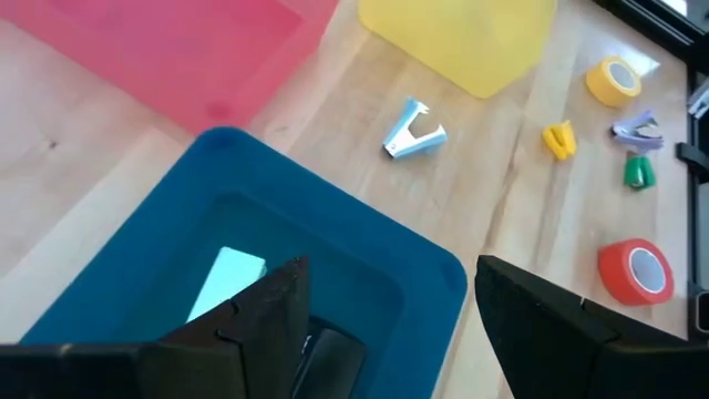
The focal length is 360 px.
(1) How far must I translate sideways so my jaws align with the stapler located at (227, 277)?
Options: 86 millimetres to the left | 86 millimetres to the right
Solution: 86 millimetres to the left
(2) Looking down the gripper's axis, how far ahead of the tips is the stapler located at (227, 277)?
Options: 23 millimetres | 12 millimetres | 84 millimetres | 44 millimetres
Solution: 84 millimetres
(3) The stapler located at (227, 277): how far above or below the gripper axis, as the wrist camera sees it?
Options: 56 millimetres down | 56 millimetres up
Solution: 56 millimetres down
